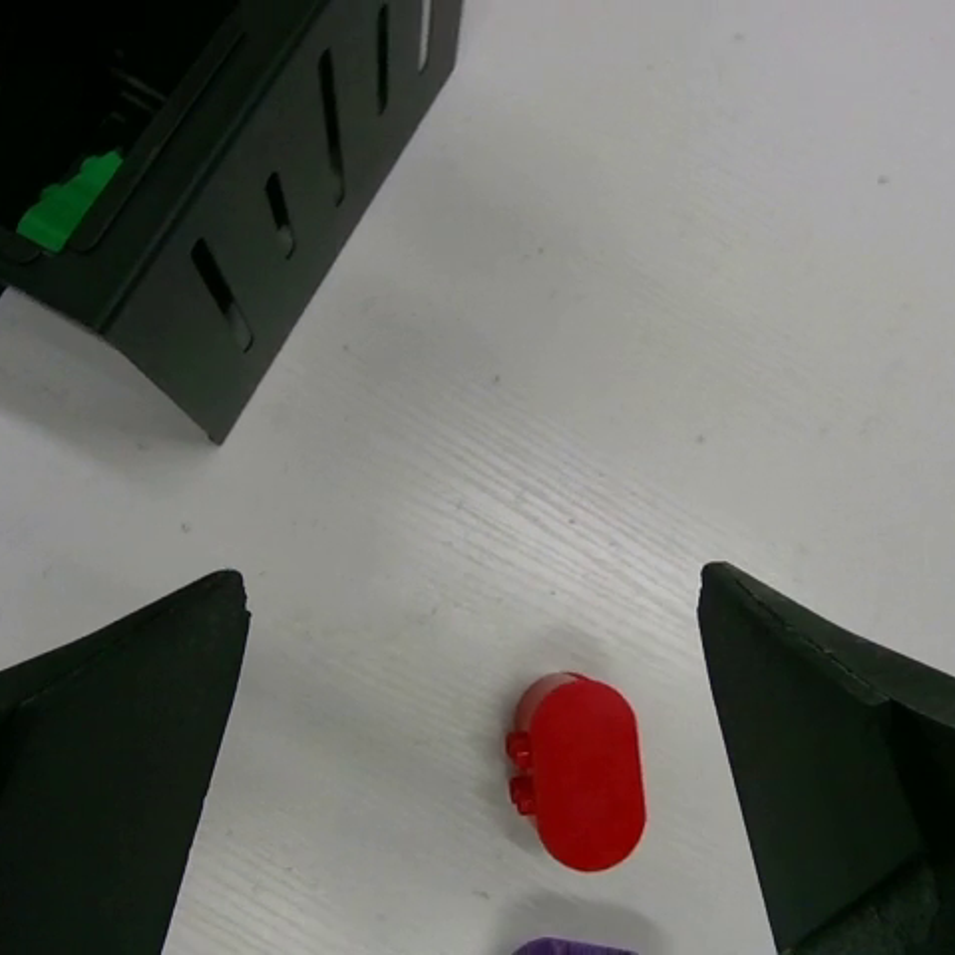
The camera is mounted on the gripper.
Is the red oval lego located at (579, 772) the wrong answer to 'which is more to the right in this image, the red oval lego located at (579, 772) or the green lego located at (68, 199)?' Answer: no
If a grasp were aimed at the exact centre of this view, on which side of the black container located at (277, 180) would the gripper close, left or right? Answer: right
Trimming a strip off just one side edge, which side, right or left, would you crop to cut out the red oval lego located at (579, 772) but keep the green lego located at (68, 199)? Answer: right
